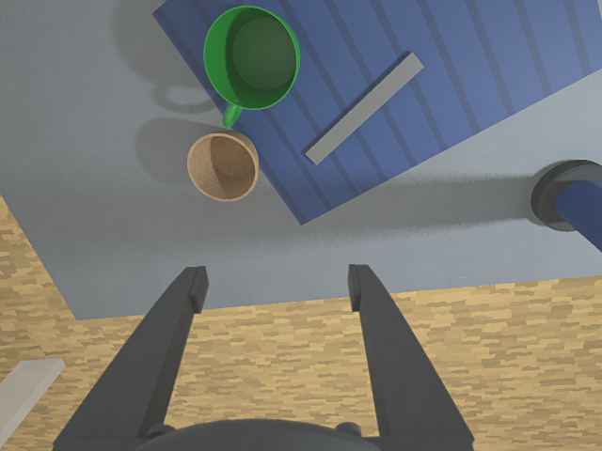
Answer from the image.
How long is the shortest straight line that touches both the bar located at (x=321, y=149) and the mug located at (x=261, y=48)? 7.2 cm
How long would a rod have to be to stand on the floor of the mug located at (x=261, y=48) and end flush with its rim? 8.1 cm
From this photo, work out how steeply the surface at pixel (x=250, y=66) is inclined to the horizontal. 0°
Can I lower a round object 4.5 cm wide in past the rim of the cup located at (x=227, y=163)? yep
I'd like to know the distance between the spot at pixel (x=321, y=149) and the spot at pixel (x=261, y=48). 13.3 cm
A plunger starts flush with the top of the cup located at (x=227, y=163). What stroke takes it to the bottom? 5.0 cm
